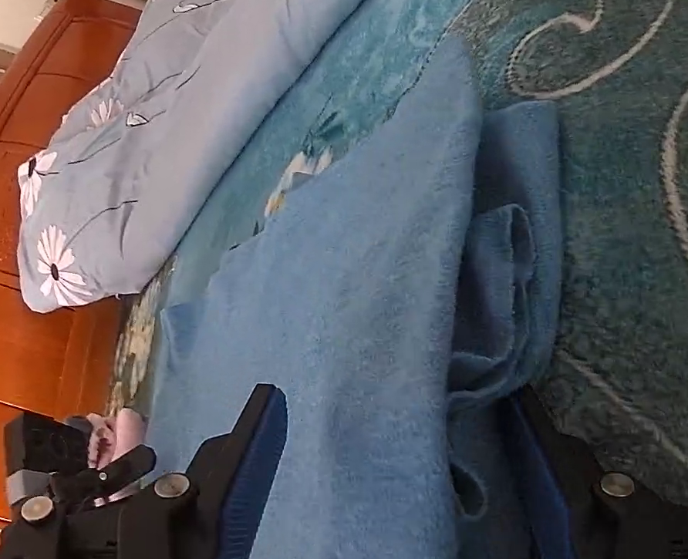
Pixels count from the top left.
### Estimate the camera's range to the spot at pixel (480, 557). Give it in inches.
3.5 in

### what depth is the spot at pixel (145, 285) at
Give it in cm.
83.5 cm

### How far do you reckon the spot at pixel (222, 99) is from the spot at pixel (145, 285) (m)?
0.511 m

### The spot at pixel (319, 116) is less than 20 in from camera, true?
Yep

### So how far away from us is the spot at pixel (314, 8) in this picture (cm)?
31.6 cm

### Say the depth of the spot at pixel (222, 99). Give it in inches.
16.9 in

